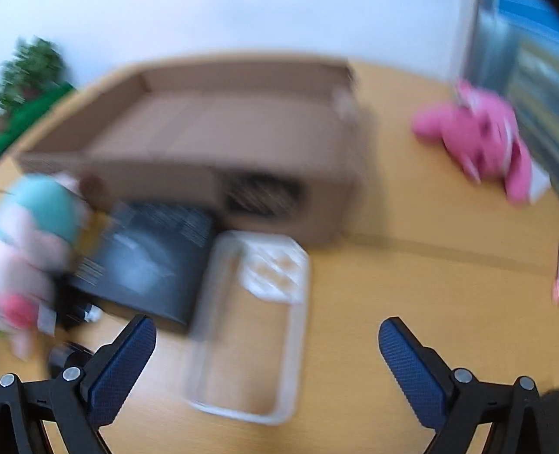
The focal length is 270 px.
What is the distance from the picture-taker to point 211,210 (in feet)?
0.754

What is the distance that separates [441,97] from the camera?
0.584 m

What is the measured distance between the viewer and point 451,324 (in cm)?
19.0

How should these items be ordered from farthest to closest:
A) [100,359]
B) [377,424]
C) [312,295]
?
[312,295]
[377,424]
[100,359]

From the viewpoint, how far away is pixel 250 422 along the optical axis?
0.144 metres

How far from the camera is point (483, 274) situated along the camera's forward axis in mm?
222

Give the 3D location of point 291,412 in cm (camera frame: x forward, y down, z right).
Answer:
(15.0, 12.6, 1.0)

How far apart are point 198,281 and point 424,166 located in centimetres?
33.8

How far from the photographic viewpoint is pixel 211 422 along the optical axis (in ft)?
0.469

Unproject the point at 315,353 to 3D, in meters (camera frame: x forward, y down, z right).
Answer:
(0.180, 0.093, 0.027)

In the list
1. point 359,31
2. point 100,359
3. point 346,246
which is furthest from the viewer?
point 359,31

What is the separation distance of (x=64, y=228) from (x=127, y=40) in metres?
1.081

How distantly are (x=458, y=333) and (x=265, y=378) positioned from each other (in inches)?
6.73

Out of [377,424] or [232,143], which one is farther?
[232,143]

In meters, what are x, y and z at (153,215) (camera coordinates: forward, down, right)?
(0.209, -0.011, -0.106)

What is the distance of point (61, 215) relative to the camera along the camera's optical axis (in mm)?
189

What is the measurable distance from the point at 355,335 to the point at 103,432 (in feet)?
0.704

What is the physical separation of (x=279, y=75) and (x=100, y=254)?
0.436 meters

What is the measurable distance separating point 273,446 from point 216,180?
20.3 centimetres

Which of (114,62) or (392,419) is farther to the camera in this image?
(114,62)

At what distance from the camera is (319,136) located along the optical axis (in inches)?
14.22

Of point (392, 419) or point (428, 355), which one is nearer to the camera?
point (428, 355)

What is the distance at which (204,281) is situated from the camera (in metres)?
0.195
